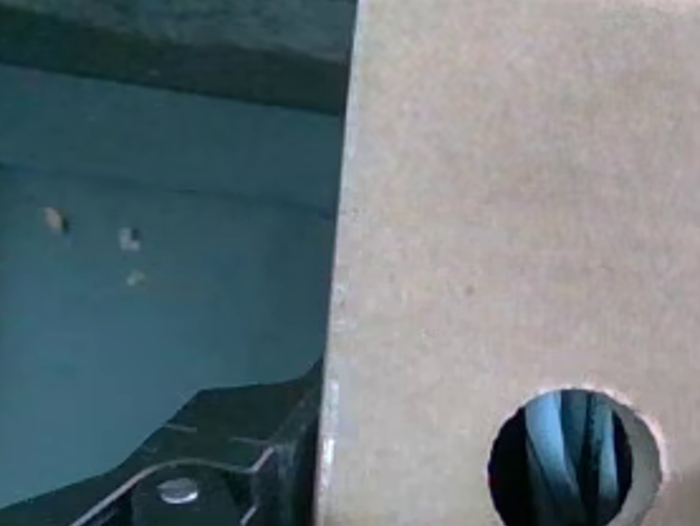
The vector from the surface at (675, 29) to the surface at (466, 362) has a length of 5 centimeters.
The actual distance between the surface at (597, 137) and the surface at (208, 292) is close to 33 centimeters.
The distance from the surface at (31, 297) to the surface at (688, 367) is 35 centimeters.
The box at (552, 155) sits 13 centimeters from the camera.
The distance between the lens and the surface at (31, 297) is 44 centimeters.
The surface at (597, 137) lies at roughly 13 centimeters from the camera.
From the viewpoint of this photo, the surface at (466, 362) is 13 centimeters away.
